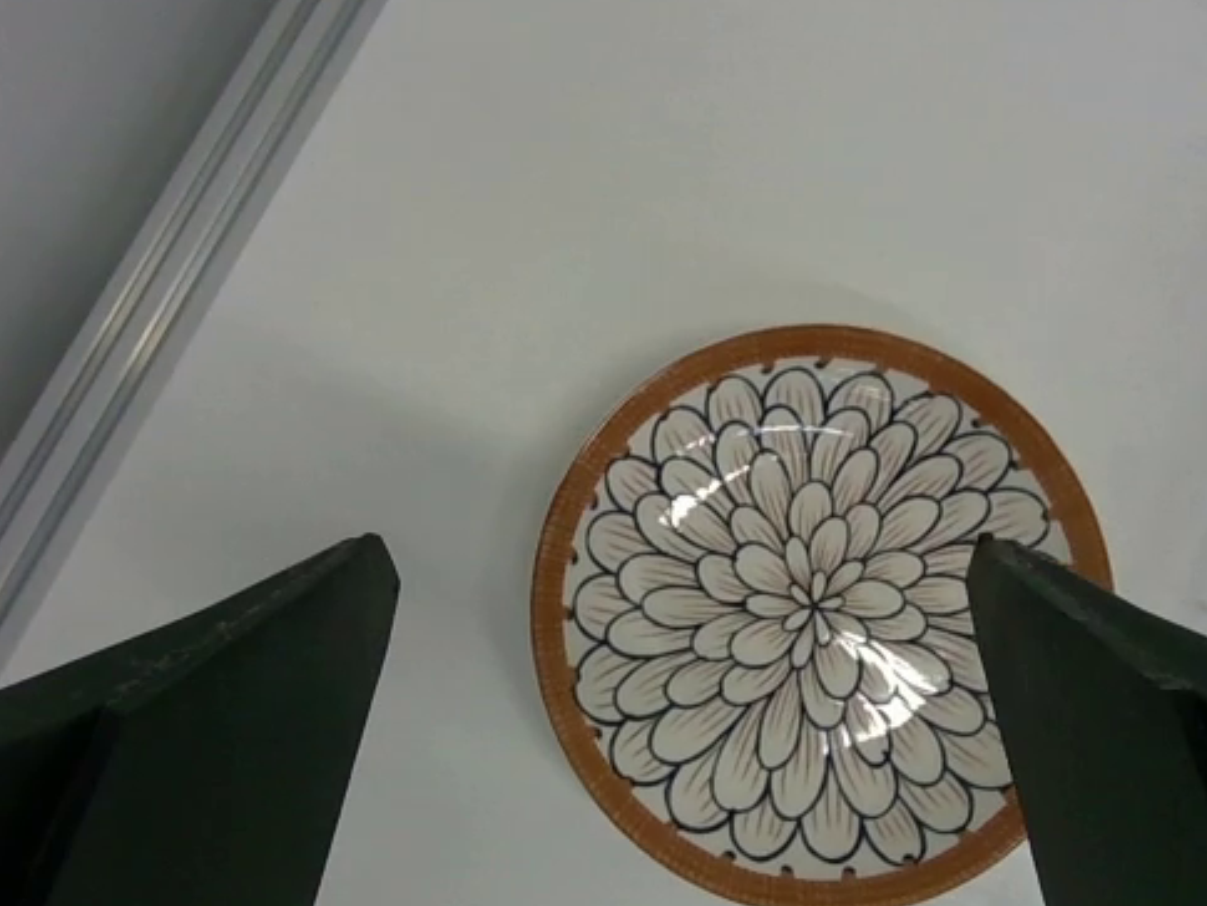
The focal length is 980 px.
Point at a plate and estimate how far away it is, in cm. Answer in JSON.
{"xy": [762, 678], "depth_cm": 35.6}
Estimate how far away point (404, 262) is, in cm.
39.6
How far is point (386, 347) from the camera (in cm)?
39.0
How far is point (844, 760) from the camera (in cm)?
35.0
